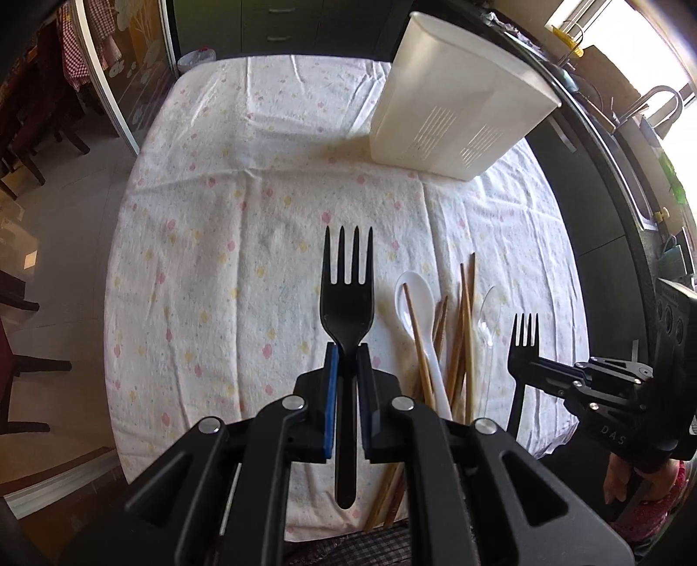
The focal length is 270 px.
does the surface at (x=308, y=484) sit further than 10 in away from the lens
No

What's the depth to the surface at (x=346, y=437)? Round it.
9 cm

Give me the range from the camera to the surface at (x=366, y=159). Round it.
26 cm

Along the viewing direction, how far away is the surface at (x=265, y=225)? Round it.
22 cm

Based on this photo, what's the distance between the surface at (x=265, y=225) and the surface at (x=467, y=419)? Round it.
25 cm

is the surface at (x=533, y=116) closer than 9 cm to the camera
No

